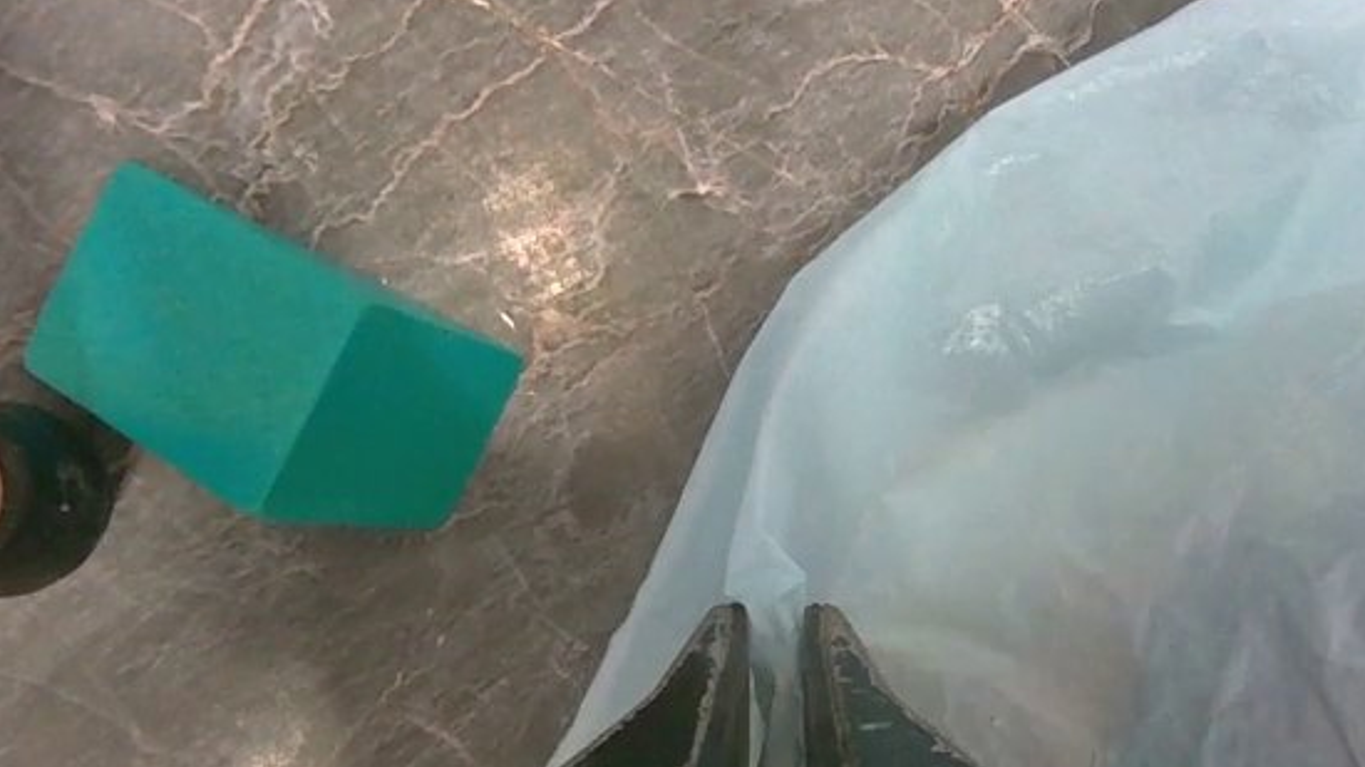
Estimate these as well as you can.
| depth of the grey marbled table at [465, 93] (cm) | 12.7 |
| the teal block at [266, 378] width across (cm) | 2.6 |
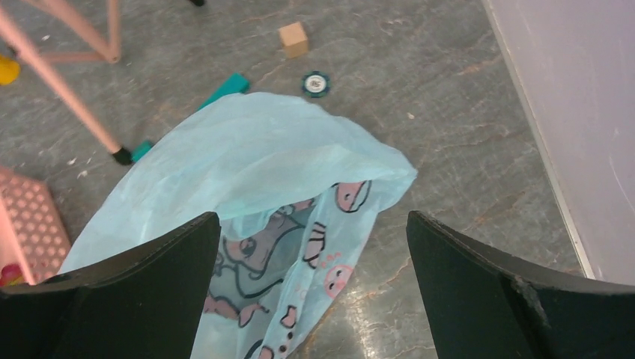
| depth of the tan cube at [293, 39] (cm) | 42.6 |
| the tan cube at [293, 39] width across (cm) | 3.3 |
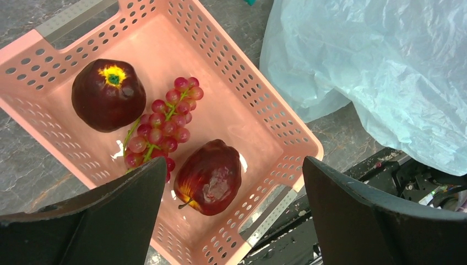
| depth of the round dark-red fruit at [108, 95] (cm) | 22.8 |
| the round dark-red fruit at [108, 95] width across (cm) | 7.2 |
